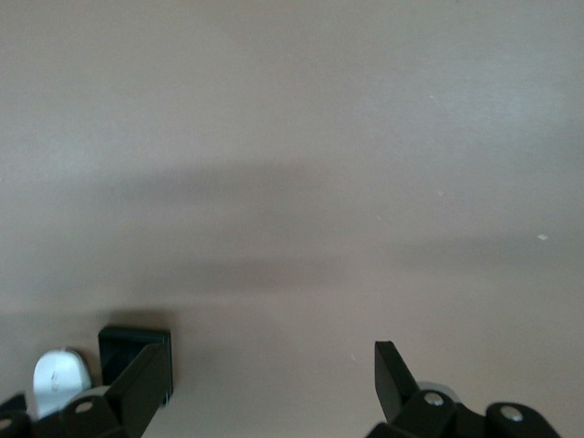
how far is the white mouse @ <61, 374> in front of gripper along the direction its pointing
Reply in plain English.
18.8 cm along the approach axis.
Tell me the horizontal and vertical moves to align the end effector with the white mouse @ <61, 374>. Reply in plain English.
22.9 cm left and 12.3 cm down, then it's aligned.
